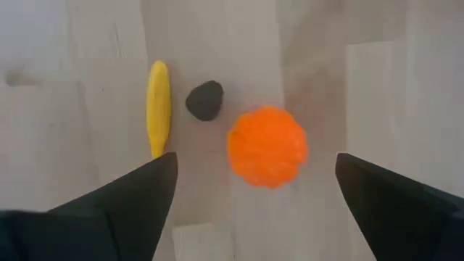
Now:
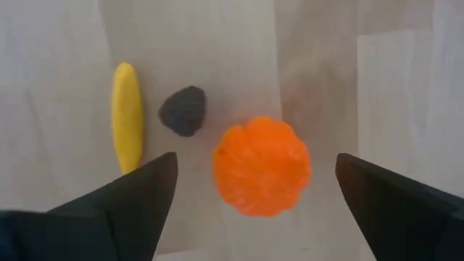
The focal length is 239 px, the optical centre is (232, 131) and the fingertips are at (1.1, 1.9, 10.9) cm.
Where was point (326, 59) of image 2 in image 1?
[320, 63]
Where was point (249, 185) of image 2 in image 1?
[256, 162]
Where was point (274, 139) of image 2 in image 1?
[277, 124]
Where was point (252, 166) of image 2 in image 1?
[259, 145]
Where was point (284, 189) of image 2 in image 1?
[285, 165]
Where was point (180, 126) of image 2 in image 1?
[201, 113]
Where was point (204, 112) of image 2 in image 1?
[222, 102]
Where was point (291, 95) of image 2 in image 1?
[291, 91]
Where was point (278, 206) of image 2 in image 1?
[279, 180]
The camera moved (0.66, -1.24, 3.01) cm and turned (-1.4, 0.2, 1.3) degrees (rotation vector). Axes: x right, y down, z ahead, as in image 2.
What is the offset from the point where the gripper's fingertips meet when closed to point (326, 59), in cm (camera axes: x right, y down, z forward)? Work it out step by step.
In image 1: (320, 63)
Lens distortion: small
Without the rotation = (320, 63) rotated by (1.4, -0.2, -1.3) degrees = (318, 55)
Parallax in x = 318 - 326 = -8 px, too small to triangulate
Depth by eye ≈ 13.9 cm
Right of the camera = (x - centre x) * depth / focal length = (326 - 232) * 13.9 / 239 = 5.5 cm
Down from the camera = (y - centre y) * depth / focal length = (59 - 131) * 13.9 / 239 = -4.2 cm
From the fingertips = (right, down, depth) - fingertips = (5.5, -4.2, 13.9) - (1.1, 1.9, 10.9) = (4.4, -6.1, 3.0) cm
Between the fingers? no
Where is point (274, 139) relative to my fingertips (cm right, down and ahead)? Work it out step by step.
In image 1: (277, 124)
Lens distortion: small
Without the rotation = (277, 124) rotated by (1.4, -0.2, -1.3) degrees = (276, 117)
Parallax in y = 117 - 139 = -22 px
Pixels from centre = 117 - 131 = -14 px
Depth = (focal length * move down - pixels from centre * move ahead) / parallax = (239 * (-1.24) - (-14) * 3.01) / (-22) = (-296.36 - (-42.14)) / (-22) = -254.22 / (-22) = 11.6 cm
Right of the camera = (x - centre x) * depth / focal length = (274 - 232) * 11.6 / 239 = 2.0 cm
Down from the camera = (y - centre y) * depth / focal length = (139 - 131) * 11.6 / 239 = 0.4 cm
From the fingertips = (right, down, depth) - fingertips = (2.0, 0.4, 11.6) - (1.1, 1.9, 10.9) = (0.9, -1.5, 0.7) cm
Between the fingers? maybe
